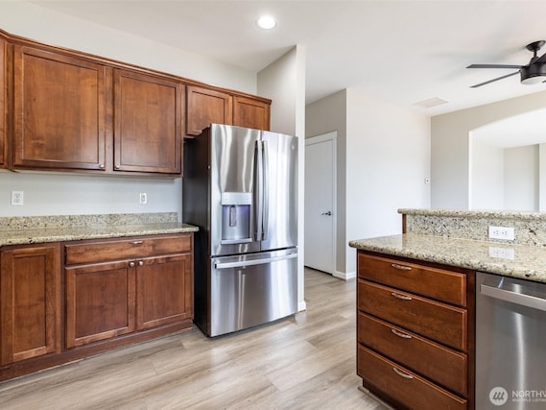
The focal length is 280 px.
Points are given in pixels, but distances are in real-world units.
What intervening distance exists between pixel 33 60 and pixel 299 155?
7.49ft

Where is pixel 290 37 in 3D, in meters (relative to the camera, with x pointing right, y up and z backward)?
(0.17, 1.67, -2.79)

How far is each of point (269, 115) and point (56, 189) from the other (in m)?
2.23

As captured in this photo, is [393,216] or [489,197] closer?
[393,216]

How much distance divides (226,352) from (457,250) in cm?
176

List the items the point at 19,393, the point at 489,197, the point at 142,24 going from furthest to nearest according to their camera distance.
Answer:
the point at 489,197 → the point at 142,24 → the point at 19,393

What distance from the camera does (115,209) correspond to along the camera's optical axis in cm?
266

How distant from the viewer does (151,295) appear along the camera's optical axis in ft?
7.45

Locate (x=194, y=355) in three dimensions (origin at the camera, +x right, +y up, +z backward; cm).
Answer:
(-60, -115, -213)

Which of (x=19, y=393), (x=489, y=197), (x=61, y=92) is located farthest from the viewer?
(x=489, y=197)

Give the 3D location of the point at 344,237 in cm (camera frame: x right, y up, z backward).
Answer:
(106, -48, -412)

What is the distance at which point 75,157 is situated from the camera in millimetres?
2199

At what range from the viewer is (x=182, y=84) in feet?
8.79

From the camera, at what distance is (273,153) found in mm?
2608

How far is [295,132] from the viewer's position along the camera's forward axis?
2.94 meters

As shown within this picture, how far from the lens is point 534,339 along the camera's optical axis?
107cm

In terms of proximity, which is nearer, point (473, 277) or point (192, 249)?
point (473, 277)

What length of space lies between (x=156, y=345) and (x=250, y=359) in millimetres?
805

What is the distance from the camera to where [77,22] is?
8.16 feet

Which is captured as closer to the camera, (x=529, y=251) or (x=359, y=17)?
(x=529, y=251)

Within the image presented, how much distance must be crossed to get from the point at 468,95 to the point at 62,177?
5.47 metres

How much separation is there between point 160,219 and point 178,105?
115 centimetres

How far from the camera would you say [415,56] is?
3.21 meters
